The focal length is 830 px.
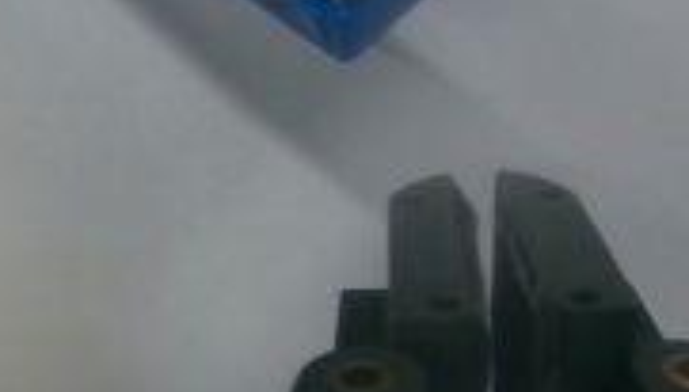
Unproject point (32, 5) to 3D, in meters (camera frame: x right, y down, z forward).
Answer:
(-0.054, -0.033, 0.148)

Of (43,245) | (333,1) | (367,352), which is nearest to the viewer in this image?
(367,352)

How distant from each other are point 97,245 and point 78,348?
0.016 m

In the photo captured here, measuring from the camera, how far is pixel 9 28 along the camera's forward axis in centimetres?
14.7

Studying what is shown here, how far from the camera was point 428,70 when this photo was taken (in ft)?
0.447

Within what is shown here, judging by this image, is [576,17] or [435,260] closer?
[435,260]

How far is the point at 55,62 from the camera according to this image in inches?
5.64

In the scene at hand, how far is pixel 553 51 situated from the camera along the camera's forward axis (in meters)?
0.136

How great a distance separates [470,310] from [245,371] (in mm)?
56

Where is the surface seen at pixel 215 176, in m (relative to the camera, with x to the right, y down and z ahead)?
(-0.020, -0.003, 0.132)

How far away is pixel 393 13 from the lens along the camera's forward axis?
0.352 ft

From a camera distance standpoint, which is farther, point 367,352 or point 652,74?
point 652,74

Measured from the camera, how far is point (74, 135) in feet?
0.451

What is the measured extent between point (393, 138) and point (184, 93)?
0.036 metres

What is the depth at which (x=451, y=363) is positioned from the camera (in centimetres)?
7.2

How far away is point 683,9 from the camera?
13.7 cm

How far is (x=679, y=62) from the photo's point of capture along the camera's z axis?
0.436 feet

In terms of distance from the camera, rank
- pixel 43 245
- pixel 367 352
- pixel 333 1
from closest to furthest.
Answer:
pixel 367 352
pixel 333 1
pixel 43 245

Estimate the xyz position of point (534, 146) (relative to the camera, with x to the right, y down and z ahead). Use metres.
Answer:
(0.030, -0.008, 0.130)

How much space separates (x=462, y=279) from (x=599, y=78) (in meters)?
0.070

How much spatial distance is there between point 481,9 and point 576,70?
0.019 m

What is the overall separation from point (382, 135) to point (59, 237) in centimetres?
5.3

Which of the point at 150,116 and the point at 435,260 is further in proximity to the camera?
the point at 150,116
